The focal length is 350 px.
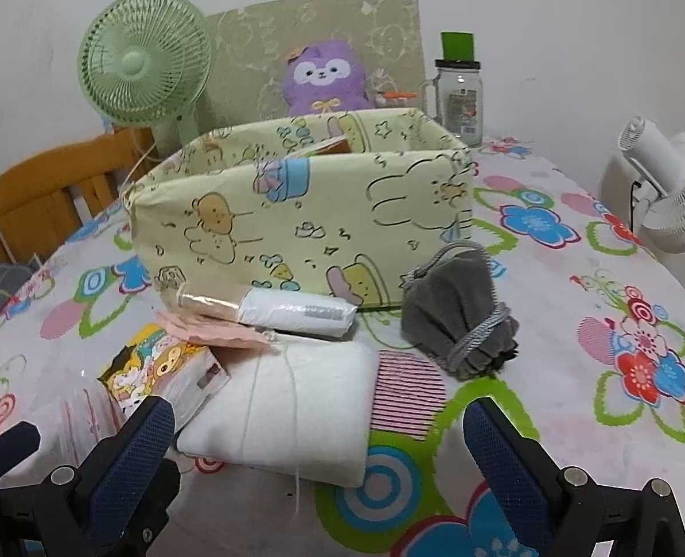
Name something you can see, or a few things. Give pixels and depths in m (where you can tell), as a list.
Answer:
- green desk fan (143, 64): 0.361 m
- folded pink cloth (211, 331): 0.163 m
- white fan (676, 193)
- folded white cloth (297, 412): 0.144 m
- grey drawstring pouch (458, 317): 0.162 m
- roll (269, 308): 0.184 m

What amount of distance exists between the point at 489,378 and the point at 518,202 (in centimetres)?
24.4

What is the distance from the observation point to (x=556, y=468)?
67mm

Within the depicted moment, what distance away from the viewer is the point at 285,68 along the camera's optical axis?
58.0 centimetres

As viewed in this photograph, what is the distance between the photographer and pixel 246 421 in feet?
0.472

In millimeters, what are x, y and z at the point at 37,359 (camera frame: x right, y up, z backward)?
(-255, -64, -208)

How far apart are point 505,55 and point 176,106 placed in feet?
1.962

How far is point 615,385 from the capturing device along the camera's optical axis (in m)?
0.151

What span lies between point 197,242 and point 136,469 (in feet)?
0.457

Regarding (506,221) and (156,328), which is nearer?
(156,328)

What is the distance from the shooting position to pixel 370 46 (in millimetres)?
552

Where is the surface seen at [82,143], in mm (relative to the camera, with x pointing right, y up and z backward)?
(-584, 323, -605)

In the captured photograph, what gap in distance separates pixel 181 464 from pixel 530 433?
0.172 m

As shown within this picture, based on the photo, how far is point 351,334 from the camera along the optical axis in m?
0.206

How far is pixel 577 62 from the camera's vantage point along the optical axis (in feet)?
1.683

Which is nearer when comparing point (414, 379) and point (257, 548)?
point (257, 548)

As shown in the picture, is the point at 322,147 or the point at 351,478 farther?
the point at 322,147

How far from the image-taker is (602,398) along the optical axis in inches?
5.79
